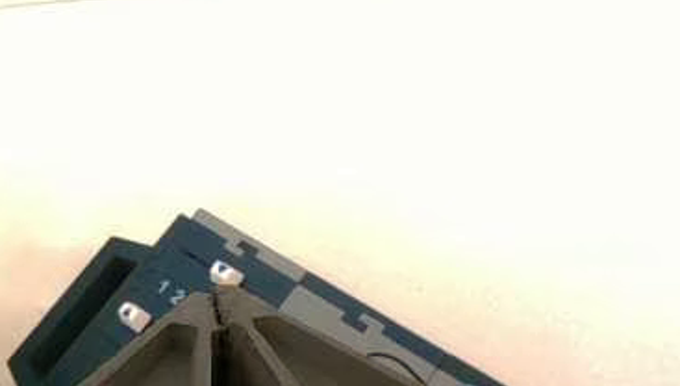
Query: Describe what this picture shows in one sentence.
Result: A dark blue and grey device with two small white pieces and printed numbers sits on a pale surface, partly covered by grey gripper fingers at the bottom edge.
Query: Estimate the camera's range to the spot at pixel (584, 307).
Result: 53.3 cm
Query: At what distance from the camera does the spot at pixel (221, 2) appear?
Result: 79.5 cm
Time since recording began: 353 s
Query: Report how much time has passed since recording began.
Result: 353 seconds
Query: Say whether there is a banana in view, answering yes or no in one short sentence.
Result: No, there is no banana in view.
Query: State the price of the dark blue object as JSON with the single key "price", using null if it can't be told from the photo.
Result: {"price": null}
